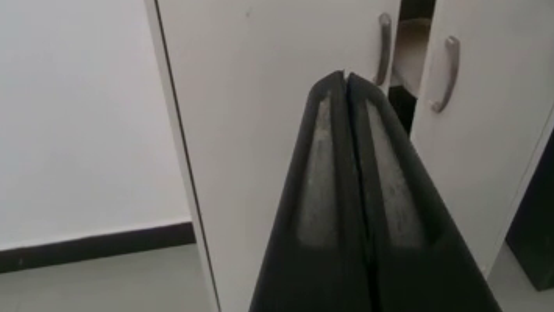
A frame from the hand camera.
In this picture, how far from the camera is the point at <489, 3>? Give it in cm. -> 50.0 centimetres.
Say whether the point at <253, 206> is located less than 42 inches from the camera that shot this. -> Yep.
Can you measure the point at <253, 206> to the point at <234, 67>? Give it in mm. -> 220 millimetres.
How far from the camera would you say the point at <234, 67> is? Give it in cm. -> 50.0 centimetres.
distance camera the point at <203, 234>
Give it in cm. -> 67.1 centimetres.
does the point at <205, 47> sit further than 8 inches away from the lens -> Yep.
